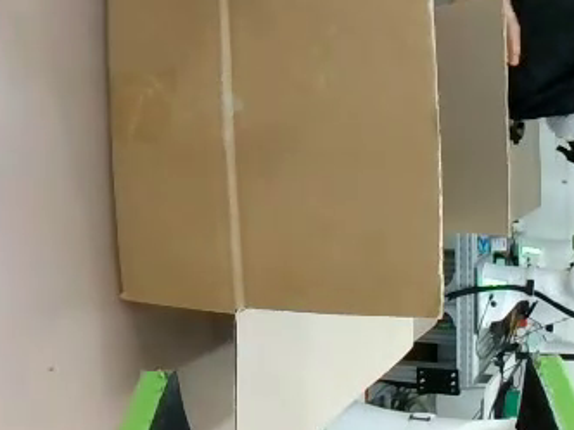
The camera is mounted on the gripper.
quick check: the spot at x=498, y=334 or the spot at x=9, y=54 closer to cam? The spot at x=9, y=54
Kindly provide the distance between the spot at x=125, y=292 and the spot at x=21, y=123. 13.8 cm
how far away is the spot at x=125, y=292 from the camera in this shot 42.3 cm
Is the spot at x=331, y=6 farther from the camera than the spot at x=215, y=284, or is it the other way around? The spot at x=215, y=284
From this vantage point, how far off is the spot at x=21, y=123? 35.1 cm
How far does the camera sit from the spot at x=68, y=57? 38.0 cm
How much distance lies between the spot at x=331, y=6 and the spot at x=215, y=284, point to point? 17.6 cm
